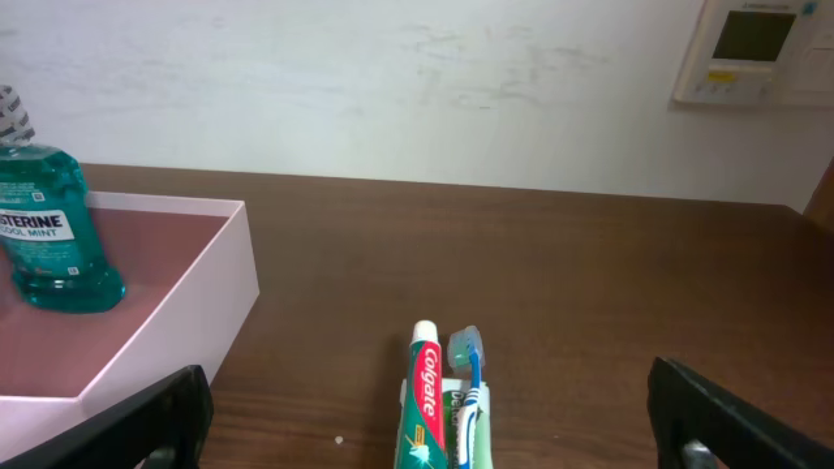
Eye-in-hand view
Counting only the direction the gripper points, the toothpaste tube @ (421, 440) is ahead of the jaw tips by 0.080 meters.
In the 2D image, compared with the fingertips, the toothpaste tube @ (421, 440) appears lower.
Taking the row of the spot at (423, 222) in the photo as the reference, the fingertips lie below it.
